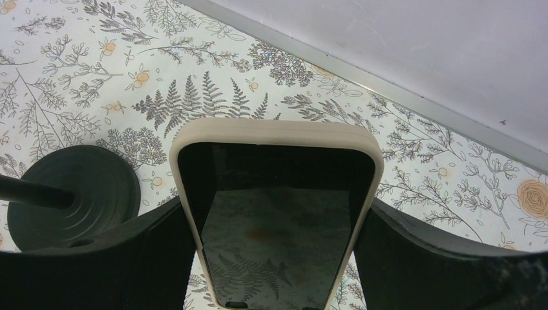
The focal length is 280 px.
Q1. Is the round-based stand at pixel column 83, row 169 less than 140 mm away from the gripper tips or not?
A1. no

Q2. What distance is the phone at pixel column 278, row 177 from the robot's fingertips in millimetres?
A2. around 60 mm

